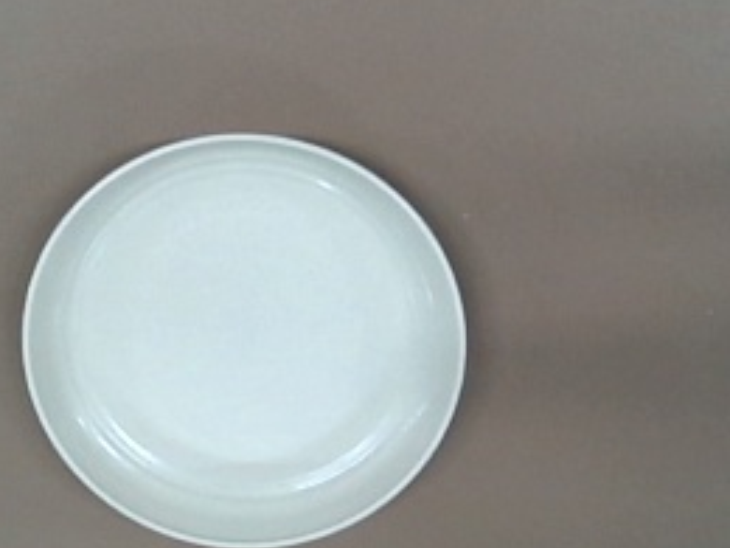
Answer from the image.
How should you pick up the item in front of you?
Gently, gripping it by the rim.
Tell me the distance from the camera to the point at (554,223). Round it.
Approx. 50 centimetres.
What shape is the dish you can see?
The dish is round.
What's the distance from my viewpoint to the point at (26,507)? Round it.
Approx. 53 centimetres.
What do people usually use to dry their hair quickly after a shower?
A hair dryer.
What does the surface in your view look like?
It is a plain, smooth-looking greyish-brown surface.
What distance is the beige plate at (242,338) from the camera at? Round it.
Approx. 51 centimetres.
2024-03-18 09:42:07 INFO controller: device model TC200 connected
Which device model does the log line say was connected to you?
TC200
